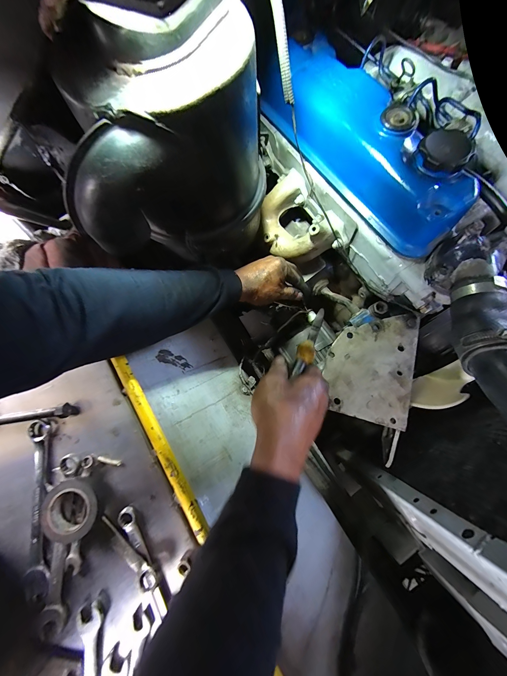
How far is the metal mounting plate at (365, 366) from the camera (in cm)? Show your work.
Opposite edges: (401, 315), (402, 431)
True span across the line of sight ≈ 19.5 cm
Apparent span = sqrt((402 - 401)^2 + (431 - 315)^2) = 116 px
Focal length ≈ 260 px
Depth = focal length * true span / apparent span = 260 * 19.5 / 116 = 43.7 cm
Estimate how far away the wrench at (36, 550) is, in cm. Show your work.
Opposite edges: (41, 419), (36, 606)
True span across the line of sight ≈ 21.2 cm
Apparent span = sqrt((41 - 36)^2 + (606 - 419)^2) = 187 px
Depth = focal length * true span / apparent span = 260 * 21.2 / 187 = 29.5 cm
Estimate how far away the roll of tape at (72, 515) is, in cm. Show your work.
Opposite edges: (69, 479), (69, 544)
True span across the line of sight ≈ 7.0 cm
Apparent span = 544 - 479 = 65 px
Depth = focal length * true span / apparent span = 260 * 7.0 / 65 = 28.0 cm
